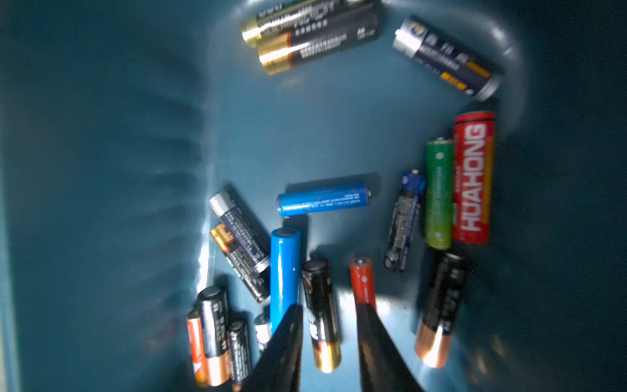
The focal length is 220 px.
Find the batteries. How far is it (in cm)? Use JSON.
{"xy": [322, 200], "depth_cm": 9.8}
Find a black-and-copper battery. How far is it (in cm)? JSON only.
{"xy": [318, 288], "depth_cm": 10.2}
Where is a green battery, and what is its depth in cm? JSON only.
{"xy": [439, 193], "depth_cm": 9.3}
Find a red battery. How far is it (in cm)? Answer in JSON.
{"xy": [473, 176], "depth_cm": 8.7}
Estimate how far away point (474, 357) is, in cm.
9.7
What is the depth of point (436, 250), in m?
0.103
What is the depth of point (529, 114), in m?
0.084
